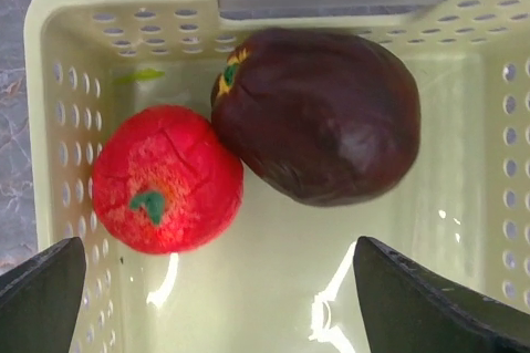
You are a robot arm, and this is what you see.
Q: Tell me if the wrinkled red fruit at pixel (167, 175) is further right than the fingers.
A: no
